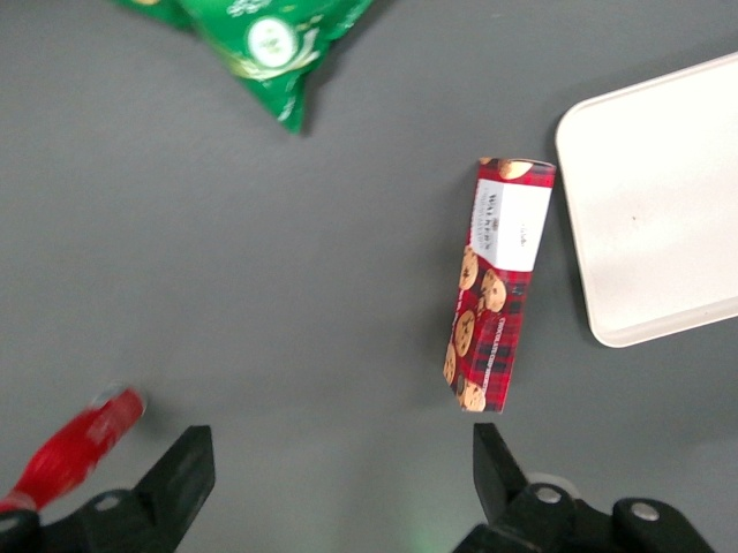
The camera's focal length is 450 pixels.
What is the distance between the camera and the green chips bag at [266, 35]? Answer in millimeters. 375 mm.
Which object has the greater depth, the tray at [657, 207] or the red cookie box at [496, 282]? It's the tray.
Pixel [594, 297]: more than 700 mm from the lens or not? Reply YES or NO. NO
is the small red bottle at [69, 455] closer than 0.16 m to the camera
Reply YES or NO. NO
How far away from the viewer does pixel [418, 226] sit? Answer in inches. It's roughly 18.4 in from the lens.
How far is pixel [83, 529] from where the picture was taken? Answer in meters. I'd say 0.096 m.
